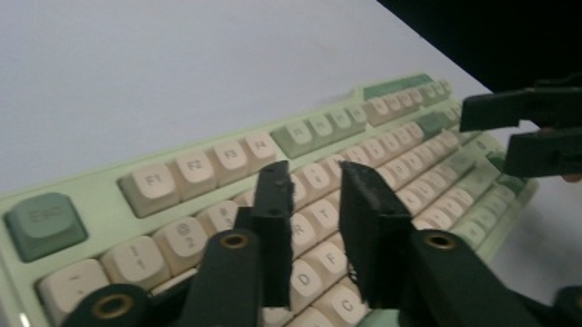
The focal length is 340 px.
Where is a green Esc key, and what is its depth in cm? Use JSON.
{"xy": [43, 221], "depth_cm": 10.6}
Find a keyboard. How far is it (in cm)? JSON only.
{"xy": [113, 225], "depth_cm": 12.4}
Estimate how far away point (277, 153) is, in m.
0.181
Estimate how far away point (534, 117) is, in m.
0.220
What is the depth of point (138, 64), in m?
0.232
